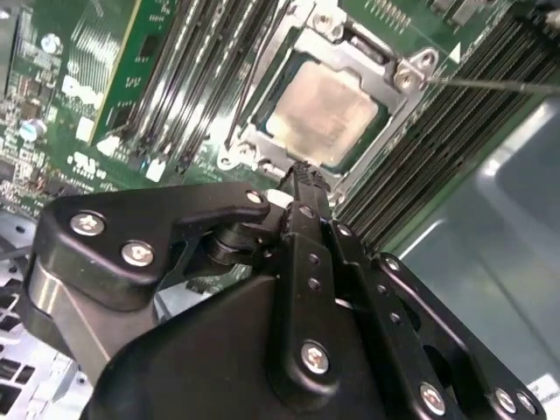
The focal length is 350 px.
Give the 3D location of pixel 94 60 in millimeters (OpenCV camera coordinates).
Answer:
(-84, -68, 158)

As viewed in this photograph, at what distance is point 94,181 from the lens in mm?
192

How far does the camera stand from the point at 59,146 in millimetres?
180

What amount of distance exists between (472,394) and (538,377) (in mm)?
64

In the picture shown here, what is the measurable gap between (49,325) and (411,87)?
0.538 feet

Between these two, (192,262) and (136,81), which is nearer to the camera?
(192,262)

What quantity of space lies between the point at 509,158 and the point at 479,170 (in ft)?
0.05

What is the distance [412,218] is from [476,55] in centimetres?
9.0

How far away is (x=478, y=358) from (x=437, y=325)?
0.51 inches

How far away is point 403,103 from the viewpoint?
0.547 feet

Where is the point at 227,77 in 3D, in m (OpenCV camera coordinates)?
(-0.024, -0.061, 0.161)

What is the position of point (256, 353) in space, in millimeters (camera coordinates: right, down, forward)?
(-4, 27, 65)

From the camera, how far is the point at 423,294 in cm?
10.8

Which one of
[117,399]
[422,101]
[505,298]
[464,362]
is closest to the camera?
[117,399]

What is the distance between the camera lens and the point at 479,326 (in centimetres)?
15.0

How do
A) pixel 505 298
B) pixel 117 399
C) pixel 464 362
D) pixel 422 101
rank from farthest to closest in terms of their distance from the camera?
1. pixel 422 101
2. pixel 505 298
3. pixel 464 362
4. pixel 117 399

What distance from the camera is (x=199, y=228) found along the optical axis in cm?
9.4

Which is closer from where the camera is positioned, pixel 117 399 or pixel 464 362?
pixel 117 399

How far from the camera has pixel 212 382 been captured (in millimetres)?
56

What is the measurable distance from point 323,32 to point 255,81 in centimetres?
3.7

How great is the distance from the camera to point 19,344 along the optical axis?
0.21m

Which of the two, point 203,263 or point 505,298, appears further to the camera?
point 505,298

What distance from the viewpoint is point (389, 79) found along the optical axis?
161 mm
